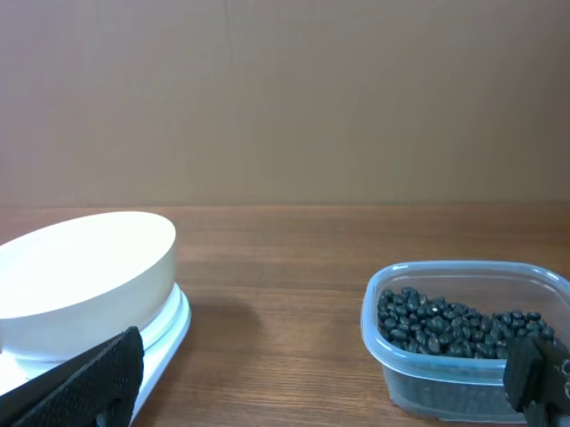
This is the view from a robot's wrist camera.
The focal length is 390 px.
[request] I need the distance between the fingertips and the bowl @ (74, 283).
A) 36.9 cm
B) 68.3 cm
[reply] A
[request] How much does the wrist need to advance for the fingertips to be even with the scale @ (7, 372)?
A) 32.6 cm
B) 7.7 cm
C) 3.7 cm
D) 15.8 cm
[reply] D
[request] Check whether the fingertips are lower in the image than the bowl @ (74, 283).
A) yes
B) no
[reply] A
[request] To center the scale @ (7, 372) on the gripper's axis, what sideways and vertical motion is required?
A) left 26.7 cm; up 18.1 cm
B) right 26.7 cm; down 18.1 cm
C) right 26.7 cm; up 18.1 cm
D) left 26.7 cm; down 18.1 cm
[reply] D
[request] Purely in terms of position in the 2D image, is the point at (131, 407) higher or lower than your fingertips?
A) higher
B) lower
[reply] B
